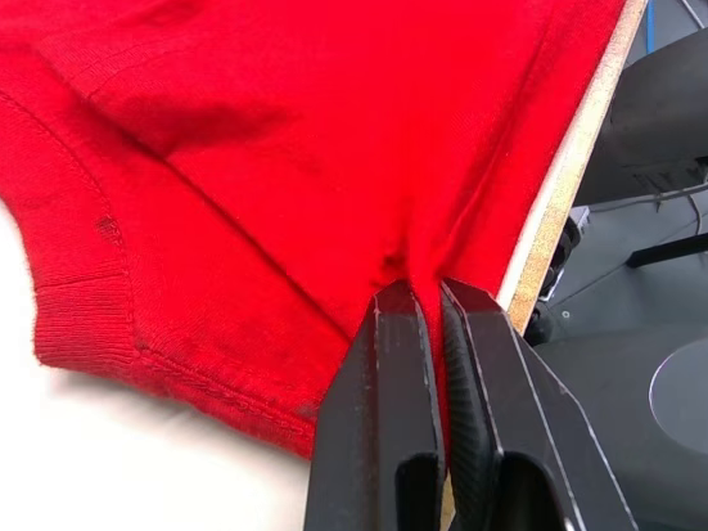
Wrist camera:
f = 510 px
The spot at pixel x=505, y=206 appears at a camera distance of 104 mm.
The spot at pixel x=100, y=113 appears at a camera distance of 121 mm.
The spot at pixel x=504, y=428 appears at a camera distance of 59 mm.
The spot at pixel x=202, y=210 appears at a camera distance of 114 mm.
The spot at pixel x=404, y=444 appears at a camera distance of 58 mm.
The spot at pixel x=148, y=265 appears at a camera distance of 105 mm.
